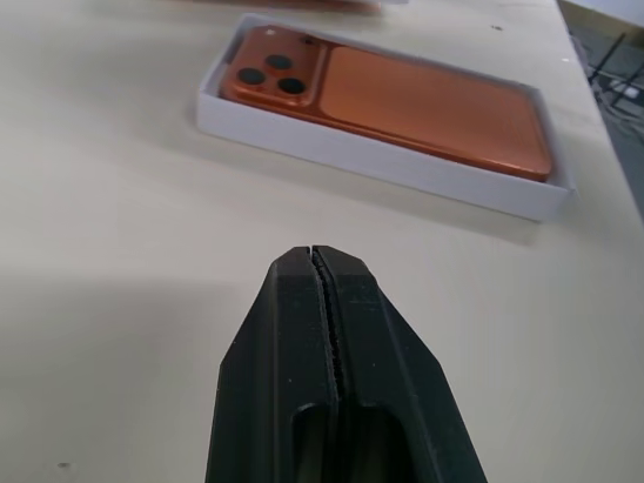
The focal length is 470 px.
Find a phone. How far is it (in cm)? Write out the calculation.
Pixel: (504, 133)
Edge pixels: (236, 55), (544, 139)
Apparent span = √((544 - 236)² + (139 - 55)²) = 319 px
Physical span ≈ 15.7 cm
Distance = focal length · physical span / apparent span = 470 · 15.7 / 319 = 23.1 cm
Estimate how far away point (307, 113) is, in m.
0.207
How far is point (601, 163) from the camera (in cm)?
25.2
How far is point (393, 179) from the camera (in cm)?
20.8
